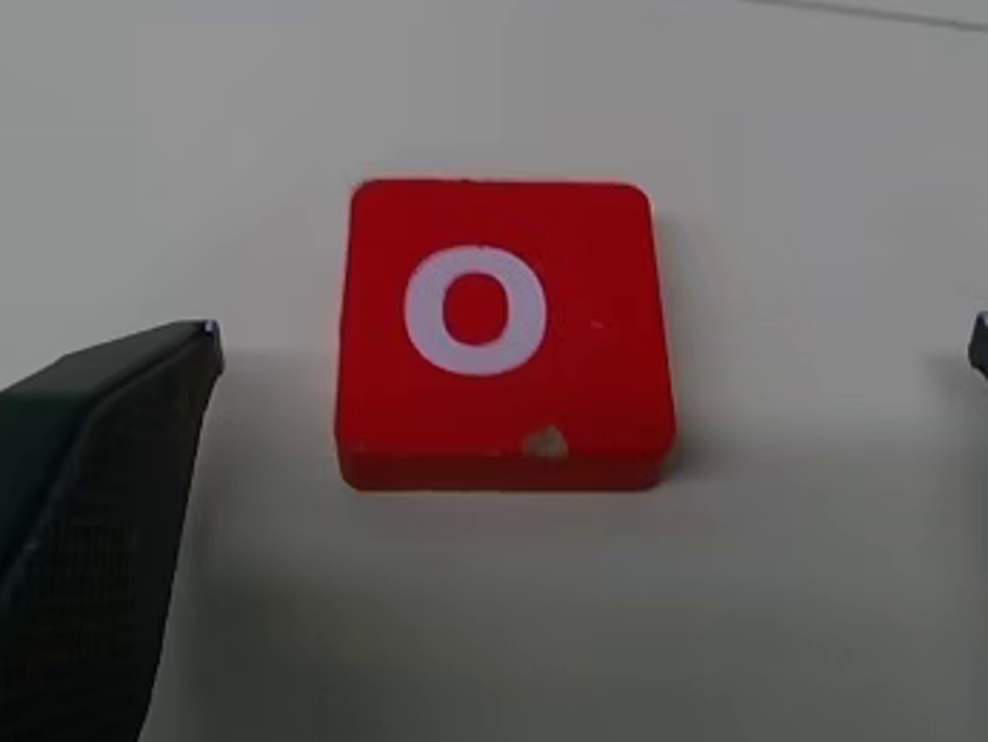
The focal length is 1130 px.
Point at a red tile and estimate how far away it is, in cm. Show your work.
Position in the image: (506, 332)
Edges: (341, 335), (663, 335)
Size in pixels = 663 - 341 = 322 px
Physical size ~ 3.1 cm
Distance from the camera = focal length * physical size / size in pixels = 1130 * 3.1 / 322 = 10.9 cm
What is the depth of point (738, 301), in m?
0.13
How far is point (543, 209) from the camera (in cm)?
11.5
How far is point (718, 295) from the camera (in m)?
0.13
